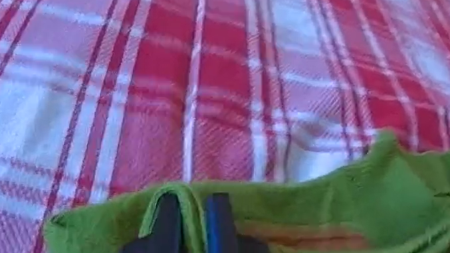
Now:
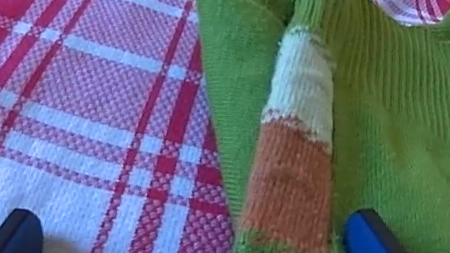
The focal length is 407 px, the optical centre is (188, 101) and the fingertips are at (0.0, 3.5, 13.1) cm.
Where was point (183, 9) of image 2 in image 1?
[45, 206]
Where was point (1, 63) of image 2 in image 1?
out of view
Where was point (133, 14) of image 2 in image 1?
out of view
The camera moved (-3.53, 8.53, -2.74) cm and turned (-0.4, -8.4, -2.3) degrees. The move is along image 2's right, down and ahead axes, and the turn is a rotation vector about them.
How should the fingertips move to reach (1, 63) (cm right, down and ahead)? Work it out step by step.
Match in image 1: out of view, so can't triangulate
Estimated depth ≈ 14.7 cm
Right of the camera ≈ -7.3 cm
Down from the camera ≈ -1.5 cm
From the fingertips = (right, down, depth) - fingertips = (-7.3, -1.5, 14.7) - (0.0, 3.5, 13.1) = (-7.3, -5.0, 1.6) cm
Would closing now pinch that exact spot? no
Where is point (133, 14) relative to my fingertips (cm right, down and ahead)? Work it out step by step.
Match in image 1: out of view, so can't triangulate
Estimated depth ≈ 18.1 cm
Right of the camera = (x - centre x) · depth / focal length = (133 - 188) · 18.1 / 407 = -2.4 cm
Down from the camera = (y - centre y) · depth / focal length = (14 - 101) · 18.1 / 407 = -3.9 cm
From the fingertips = (right, down, depth) - fingertips = (-2.4, -3.9, 18.1) - (0.0, 3.5, 13.1) = (-2.4, -7.4, 5.0) cm
Would closing now pinch that exact spot? no
